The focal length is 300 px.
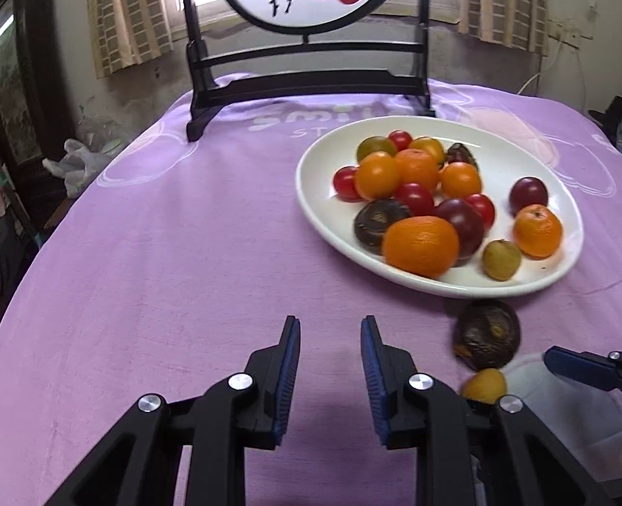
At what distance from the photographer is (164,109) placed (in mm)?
1009

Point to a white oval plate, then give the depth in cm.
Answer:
(563, 268), 14.3 cm

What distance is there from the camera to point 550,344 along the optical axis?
0.145 m

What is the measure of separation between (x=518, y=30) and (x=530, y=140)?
0.656 m

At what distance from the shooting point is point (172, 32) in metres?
0.776

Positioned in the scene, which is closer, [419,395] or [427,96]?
[419,395]

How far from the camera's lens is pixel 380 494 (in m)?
0.108

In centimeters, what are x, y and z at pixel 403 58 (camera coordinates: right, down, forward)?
(31.2, -68.0, 85.0)

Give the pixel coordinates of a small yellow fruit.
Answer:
(485, 385)

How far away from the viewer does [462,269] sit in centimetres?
18.8

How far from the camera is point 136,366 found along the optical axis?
0.163 metres

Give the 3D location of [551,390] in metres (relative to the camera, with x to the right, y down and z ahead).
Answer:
(0.146, 0.085, 0.125)

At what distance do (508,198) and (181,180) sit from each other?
33.8 cm

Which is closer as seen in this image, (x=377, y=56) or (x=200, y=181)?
(x=200, y=181)

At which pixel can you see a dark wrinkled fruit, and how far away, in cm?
(487, 333), 13.9 cm

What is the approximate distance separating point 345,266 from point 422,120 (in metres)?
0.219

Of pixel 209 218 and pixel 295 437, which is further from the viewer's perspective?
pixel 209 218

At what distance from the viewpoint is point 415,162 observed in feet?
0.739

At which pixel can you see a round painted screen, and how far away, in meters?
[309,82], 0.401 meters

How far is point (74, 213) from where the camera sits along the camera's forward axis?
0.278m

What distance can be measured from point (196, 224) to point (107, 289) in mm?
97
